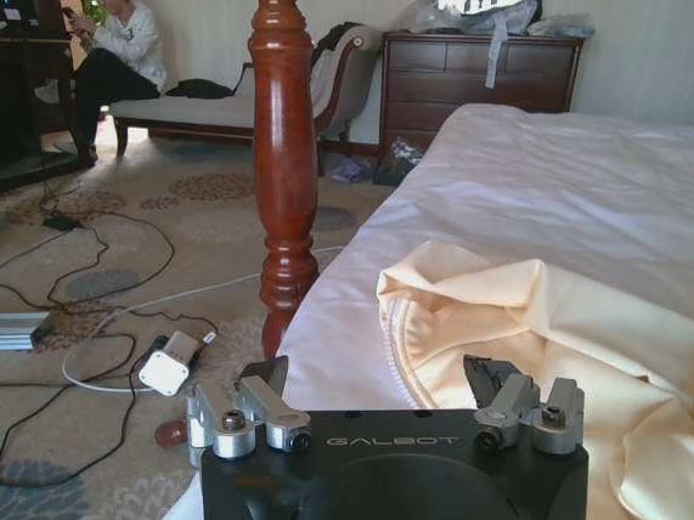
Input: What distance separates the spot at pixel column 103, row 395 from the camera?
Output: Around 122.4 centimetres.
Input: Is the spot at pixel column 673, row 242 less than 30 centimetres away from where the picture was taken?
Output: No.
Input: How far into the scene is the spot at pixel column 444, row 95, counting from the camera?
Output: Around 301.9 centimetres.
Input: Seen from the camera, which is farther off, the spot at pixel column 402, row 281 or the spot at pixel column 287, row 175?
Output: The spot at pixel column 287, row 175.
